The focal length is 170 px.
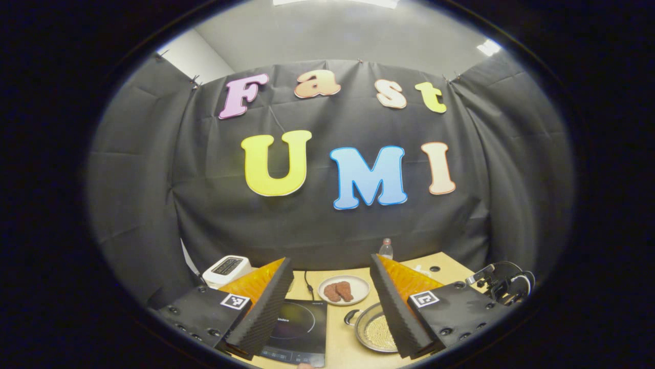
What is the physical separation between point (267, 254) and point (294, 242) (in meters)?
0.174

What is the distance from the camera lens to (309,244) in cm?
72.3

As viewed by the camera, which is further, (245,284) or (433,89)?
(433,89)

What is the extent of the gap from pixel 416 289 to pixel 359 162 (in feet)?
2.137

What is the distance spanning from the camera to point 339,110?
697 millimetres

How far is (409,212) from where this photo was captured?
2.288 ft

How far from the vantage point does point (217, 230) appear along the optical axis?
69.7 centimetres

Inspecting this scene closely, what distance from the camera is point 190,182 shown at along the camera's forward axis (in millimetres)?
666

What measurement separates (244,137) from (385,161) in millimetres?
672

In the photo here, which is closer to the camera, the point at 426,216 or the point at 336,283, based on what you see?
the point at 336,283

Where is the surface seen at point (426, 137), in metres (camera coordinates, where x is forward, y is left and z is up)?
(0.712, -0.520, 0.292)

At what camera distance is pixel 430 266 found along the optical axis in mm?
582

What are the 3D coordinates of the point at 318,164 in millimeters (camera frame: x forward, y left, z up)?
(694, 40, 108)

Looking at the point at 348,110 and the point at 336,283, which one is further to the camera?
the point at 348,110

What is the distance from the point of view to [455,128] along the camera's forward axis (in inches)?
28.49

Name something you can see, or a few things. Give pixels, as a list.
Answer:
- cooktop (296,328)
- pot (372,332)

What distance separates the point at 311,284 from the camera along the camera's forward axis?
1.980 ft

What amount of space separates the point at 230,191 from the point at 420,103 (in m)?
1.164
